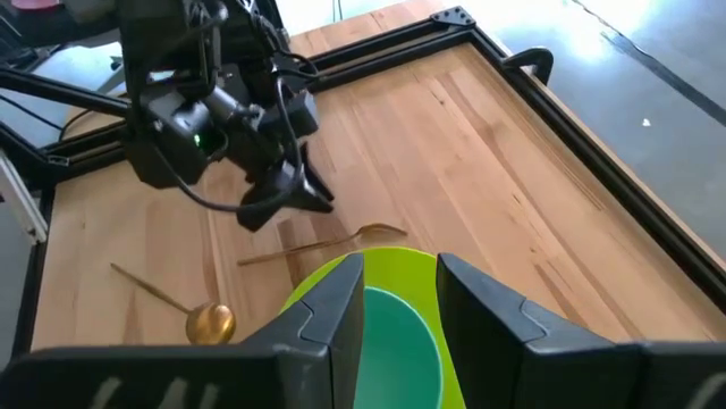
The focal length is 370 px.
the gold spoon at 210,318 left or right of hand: left
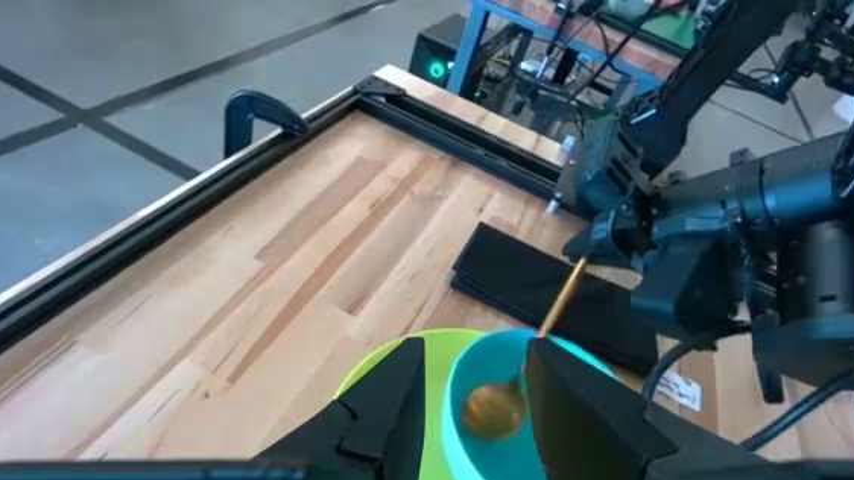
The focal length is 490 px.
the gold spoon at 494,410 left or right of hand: right
